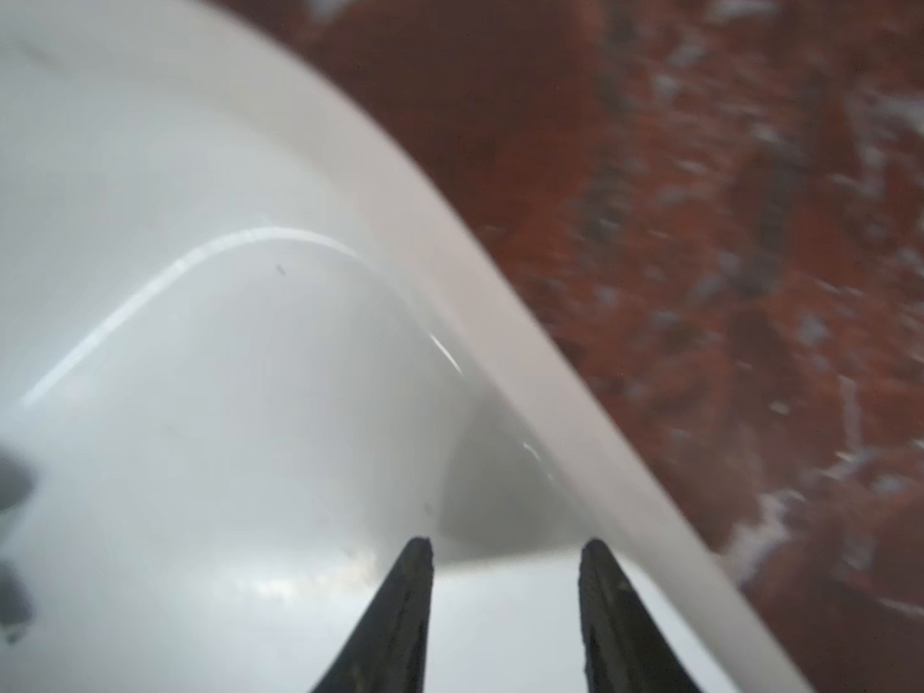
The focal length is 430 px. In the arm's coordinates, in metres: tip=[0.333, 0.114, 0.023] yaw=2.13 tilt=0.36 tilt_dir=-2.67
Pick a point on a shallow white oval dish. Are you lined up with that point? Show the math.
Shallow white oval dish: at (211, 316)
Going straight down, the gripper lands at: (493, 528)
Offset right in the picture ≈ -0.059 m
Offset up in the picture ≈ 0.050 m
Picture right, in the arm's axes = (cos(yaw), sin(yaw)) = (cos(2.13), sin(2.13)) = (-0.531, 0.848)
Picture up, in the arm's axes = (-sin(yaw), cos(yaw)) = (-0.848, -0.531)
Move = offset right · picture right + offset up · picture up = -0.059 · (-0.531, 0.848) + 0.050 · (-0.848, -0.531) = (-0.011, -0.077) m
Target = tip + move = (0.333, 0.114) + (-0.011, -0.077) = (0.322, 0.037) m
Length of the move = √((-0.011)² + (-0.077)²) = 0.078 m
Lined up (within 0.02 m)? 0.078 ≥ 0.02, so no
